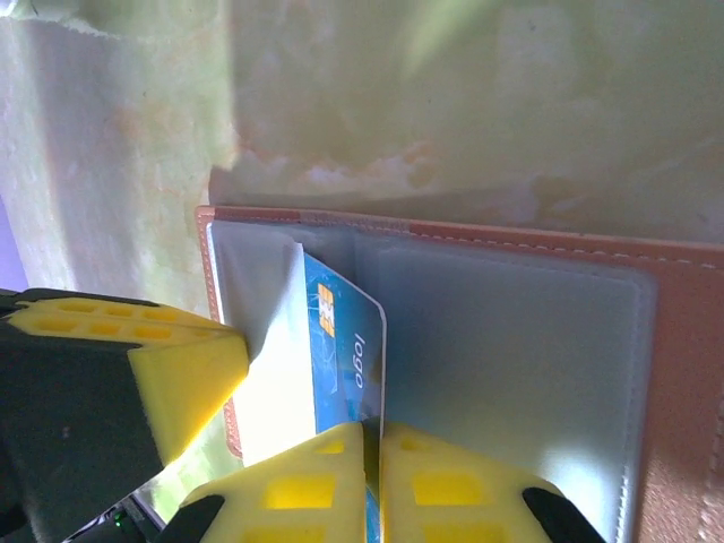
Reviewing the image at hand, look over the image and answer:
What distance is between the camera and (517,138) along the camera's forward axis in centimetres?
7.9

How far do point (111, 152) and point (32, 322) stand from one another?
0.131 metres

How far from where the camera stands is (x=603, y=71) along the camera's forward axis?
0.068m

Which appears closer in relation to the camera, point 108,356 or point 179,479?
point 108,356

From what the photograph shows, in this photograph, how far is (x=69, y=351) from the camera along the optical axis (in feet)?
0.345

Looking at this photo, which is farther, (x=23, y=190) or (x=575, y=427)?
(x=23, y=190)

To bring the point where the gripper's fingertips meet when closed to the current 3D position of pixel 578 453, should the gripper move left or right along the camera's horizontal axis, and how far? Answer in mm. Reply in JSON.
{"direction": "right", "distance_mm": 40}

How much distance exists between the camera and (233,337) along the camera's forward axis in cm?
14.1

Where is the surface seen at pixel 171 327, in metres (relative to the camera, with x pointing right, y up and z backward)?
(-0.059, -0.017, -0.134)

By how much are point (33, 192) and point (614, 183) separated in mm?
432

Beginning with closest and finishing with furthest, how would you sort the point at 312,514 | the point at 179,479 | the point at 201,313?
the point at 312,514
the point at 201,313
the point at 179,479

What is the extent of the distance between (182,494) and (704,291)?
31.5 cm

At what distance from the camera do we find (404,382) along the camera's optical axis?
0.108 metres

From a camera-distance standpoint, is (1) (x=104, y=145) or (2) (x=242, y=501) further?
(1) (x=104, y=145)

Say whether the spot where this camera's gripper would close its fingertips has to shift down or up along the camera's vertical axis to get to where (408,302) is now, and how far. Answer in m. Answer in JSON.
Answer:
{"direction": "up", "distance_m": 0.029}

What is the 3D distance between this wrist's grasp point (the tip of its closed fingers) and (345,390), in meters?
0.016

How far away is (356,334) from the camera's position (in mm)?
98

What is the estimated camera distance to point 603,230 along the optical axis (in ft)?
0.241

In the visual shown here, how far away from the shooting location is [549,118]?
2.95 inches

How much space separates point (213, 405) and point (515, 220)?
0.336ft

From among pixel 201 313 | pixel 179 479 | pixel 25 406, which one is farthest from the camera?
pixel 179 479

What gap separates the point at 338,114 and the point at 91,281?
27.5 centimetres

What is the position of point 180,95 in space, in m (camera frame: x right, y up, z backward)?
(-0.067, 0.064, -0.158)

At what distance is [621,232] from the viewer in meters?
0.072

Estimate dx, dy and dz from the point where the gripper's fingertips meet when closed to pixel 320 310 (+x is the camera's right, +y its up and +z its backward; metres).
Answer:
(-0.013, 0.027, -0.017)

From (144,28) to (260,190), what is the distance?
0.087 m

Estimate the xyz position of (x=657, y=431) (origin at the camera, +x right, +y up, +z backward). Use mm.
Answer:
(50, -27, -74)
